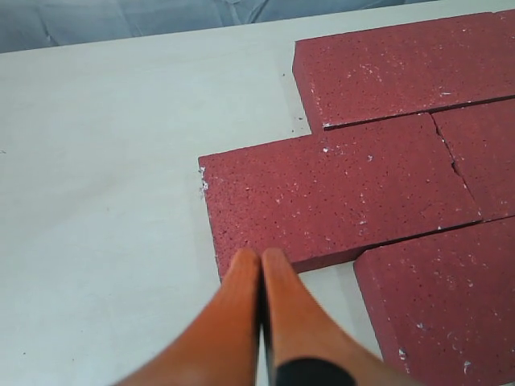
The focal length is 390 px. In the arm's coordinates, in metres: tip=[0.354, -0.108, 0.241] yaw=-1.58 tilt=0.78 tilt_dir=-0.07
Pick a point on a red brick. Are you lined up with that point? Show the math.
Red brick: at (399, 70)
Where the gripper would land if it went straight down: (241, 323)
Gap right in the image ≈ 0.163 m
Gap up in the image ≈ 0.254 m
Image right, in the arm's axes = (cos(yaw), sin(yaw)) = (cos(-1.58), sin(-1.58)) = (-0.009, -1.000)
Image up, in the arm's axes = (-sin(yaw), cos(yaw)) = (1.000, -0.009)
Move = gap right × image right + gap up × image up = 0.163 × (-0.009, -1.000) + 0.254 × (1.000, -0.009) = (0.253, -0.165) m
New position = tip + move = (0.354, -0.108) + (0.253, -0.165) = (0.607, -0.273) m
Length of the move = √(0.253² + (-0.165)²) = 0.302 m
Lined up (within 0.02 m)? 0.302 ≥ 0.02, so no
